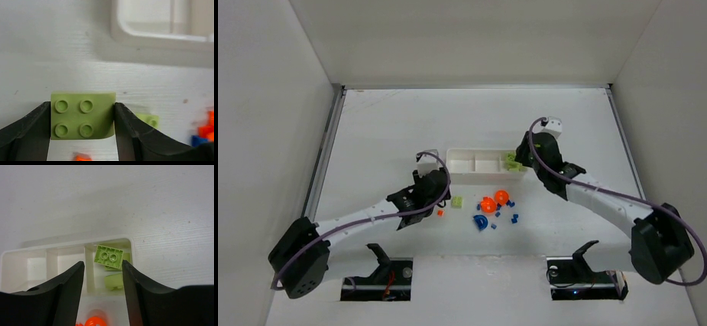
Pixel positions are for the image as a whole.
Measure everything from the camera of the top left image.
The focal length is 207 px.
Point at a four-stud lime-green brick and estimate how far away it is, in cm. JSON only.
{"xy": [83, 122], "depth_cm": 13.8}
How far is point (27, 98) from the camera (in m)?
0.203
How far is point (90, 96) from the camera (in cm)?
14.0
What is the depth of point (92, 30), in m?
0.214
